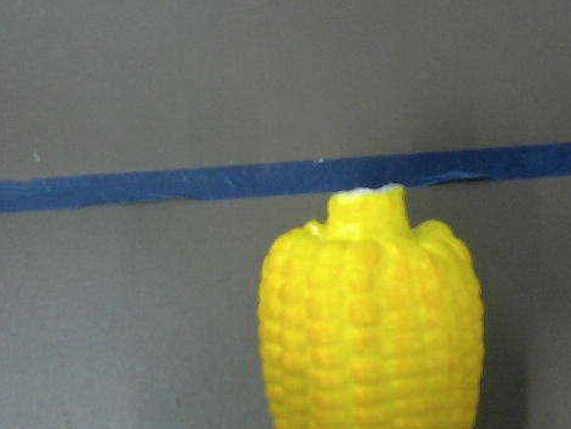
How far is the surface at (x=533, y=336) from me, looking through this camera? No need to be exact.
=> 17 centimeters
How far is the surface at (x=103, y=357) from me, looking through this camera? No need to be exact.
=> 18 centimeters
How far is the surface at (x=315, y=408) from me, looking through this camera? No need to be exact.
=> 11 centimeters
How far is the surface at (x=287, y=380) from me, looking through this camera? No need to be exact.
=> 12 centimeters
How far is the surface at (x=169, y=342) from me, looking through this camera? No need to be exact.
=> 18 centimeters
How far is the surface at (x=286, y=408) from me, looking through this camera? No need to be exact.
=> 12 centimeters
